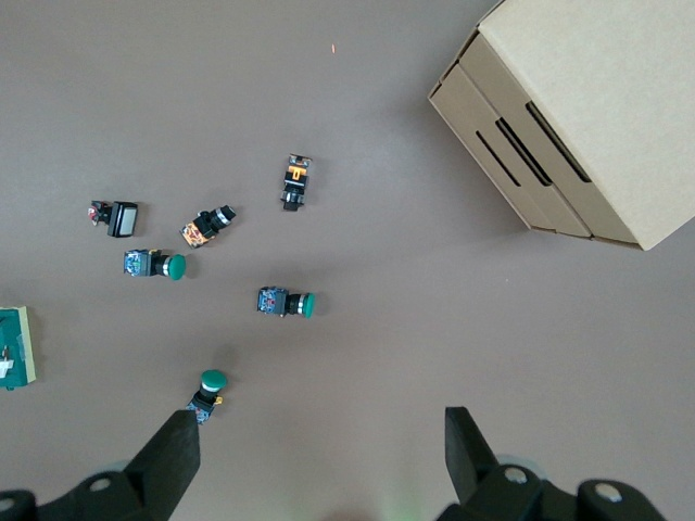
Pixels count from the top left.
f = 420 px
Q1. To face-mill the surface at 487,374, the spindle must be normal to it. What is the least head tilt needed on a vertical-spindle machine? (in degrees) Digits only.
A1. 0

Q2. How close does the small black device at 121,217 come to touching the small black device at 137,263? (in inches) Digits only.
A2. 0.8

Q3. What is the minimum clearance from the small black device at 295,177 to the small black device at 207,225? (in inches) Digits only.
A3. 2.7

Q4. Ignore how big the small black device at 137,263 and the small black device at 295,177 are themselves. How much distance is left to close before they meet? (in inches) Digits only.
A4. 6.5

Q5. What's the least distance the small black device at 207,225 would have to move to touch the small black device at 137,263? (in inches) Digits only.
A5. 0.9

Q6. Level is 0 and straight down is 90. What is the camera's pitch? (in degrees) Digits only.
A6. 81

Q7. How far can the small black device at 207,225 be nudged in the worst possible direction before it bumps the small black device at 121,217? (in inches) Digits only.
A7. 2.8

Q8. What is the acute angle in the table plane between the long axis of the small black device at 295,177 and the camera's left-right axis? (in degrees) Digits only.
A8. 77

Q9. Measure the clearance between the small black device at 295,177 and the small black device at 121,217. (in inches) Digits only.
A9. 8.3

